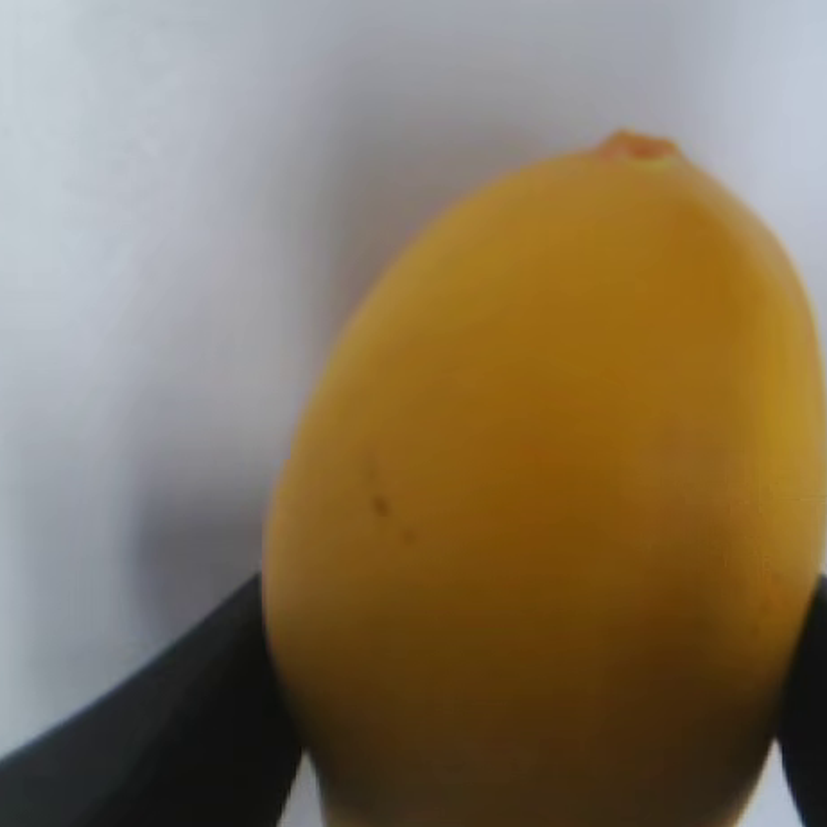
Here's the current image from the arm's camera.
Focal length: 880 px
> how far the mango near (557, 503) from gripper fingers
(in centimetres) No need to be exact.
About 5 centimetres straight-line.
